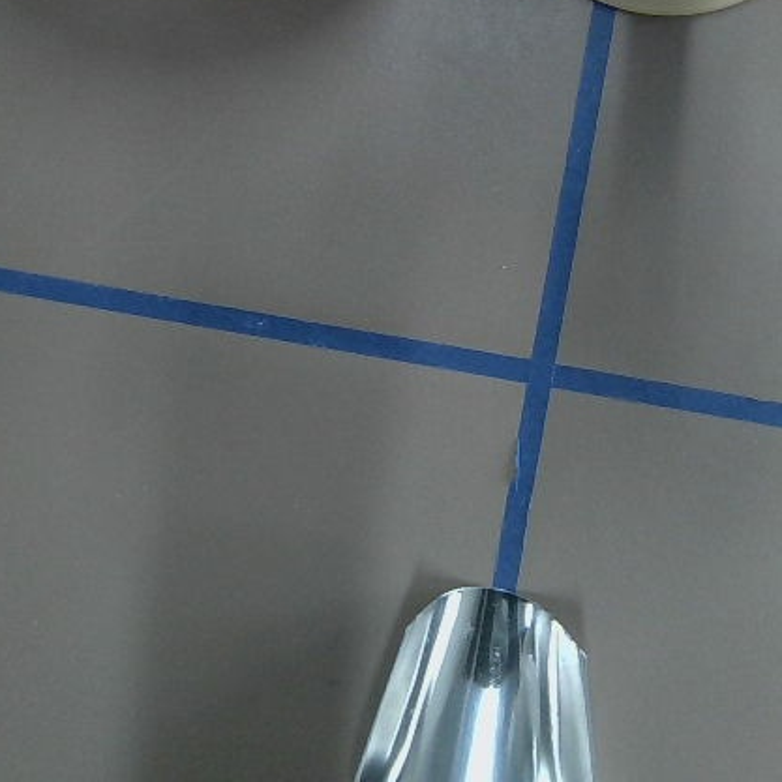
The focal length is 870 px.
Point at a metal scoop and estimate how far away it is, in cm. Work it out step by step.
Position in the image: (488, 692)
Opposite edges: (387, 684), (587, 684)
Apparent size = 587 - 387 = 200 px
Real size: about 7.8 cm
Depth = focal length * real size / apparent size = 870 * 7.8 / 200 = 33.9 cm
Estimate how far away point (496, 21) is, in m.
0.37
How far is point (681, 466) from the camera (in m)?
0.36
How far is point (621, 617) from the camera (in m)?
0.35
